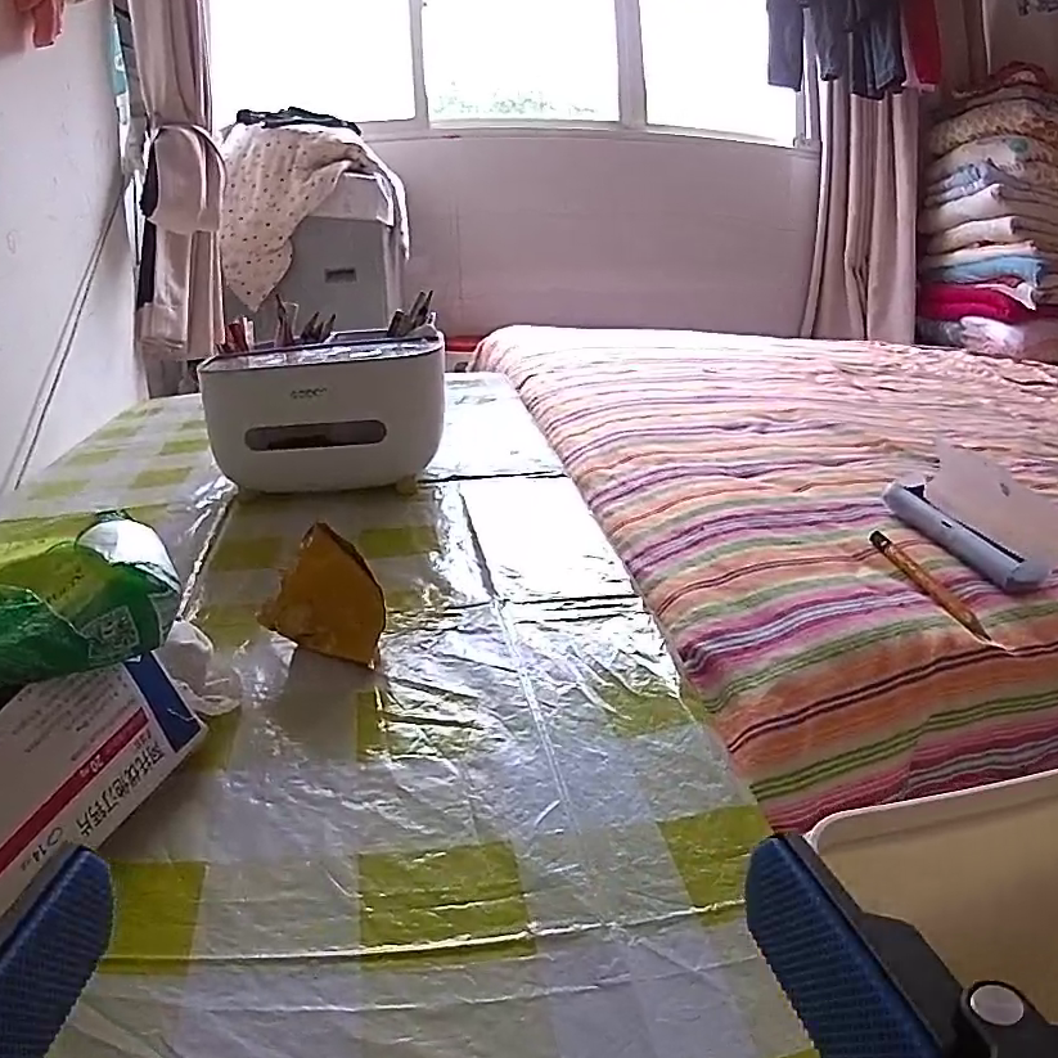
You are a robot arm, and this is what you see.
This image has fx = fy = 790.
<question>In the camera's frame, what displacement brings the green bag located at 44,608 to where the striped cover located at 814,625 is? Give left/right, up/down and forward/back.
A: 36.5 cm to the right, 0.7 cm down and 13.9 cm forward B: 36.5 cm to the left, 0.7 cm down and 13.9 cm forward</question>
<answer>A</answer>
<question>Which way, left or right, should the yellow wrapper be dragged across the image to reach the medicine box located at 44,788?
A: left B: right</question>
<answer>A</answer>
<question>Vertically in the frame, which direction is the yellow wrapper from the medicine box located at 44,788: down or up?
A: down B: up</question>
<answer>B</answer>
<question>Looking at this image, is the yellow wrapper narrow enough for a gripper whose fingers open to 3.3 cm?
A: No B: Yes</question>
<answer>A</answer>
